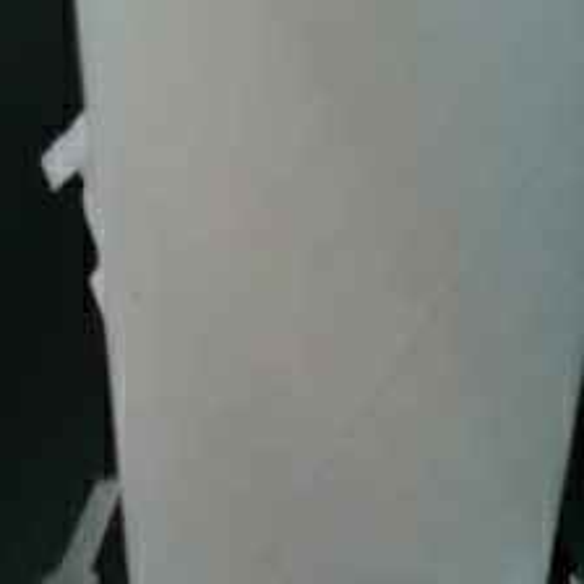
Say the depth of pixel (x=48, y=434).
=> 9.5in
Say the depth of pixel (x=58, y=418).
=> 9.4in
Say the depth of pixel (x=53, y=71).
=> 7.9in
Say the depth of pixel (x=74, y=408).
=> 9.4in
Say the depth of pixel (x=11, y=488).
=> 9.8in
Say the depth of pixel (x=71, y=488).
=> 9.8in
